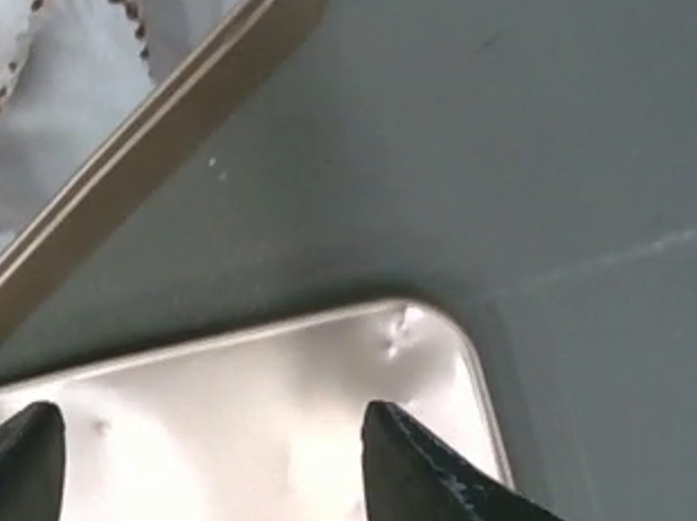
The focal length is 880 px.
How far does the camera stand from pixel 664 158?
0.246 meters

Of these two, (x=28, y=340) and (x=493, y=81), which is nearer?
(x=493, y=81)

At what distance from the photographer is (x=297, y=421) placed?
0.263 m

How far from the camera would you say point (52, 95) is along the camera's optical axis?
23.3cm

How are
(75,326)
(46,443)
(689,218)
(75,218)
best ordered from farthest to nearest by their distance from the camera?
(75,326) > (689,218) > (75,218) > (46,443)

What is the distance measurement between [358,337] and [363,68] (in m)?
0.076

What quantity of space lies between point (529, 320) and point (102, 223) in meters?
0.123

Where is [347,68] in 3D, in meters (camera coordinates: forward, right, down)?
(0.251, -0.001, -0.054)

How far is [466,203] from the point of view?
0.827 ft

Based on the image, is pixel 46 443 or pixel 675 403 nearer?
pixel 46 443

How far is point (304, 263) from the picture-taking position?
0.258m

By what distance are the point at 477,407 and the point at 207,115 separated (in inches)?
4.41

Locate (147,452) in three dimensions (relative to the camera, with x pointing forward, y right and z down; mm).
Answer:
(269, -63, 61)

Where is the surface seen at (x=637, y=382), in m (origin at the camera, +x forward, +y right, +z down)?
(0.253, 0.079, 0.034)

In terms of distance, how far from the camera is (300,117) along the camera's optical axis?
0.254 m

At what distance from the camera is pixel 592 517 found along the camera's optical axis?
0.848ft

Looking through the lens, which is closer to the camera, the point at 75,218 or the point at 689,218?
the point at 75,218

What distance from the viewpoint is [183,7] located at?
0.233m

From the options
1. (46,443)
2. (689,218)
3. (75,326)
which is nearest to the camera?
(46,443)

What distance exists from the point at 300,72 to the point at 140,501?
0.141 m

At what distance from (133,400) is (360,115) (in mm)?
111

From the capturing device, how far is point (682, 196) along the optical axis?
24.6 centimetres

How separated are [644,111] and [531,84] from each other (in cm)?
3.0
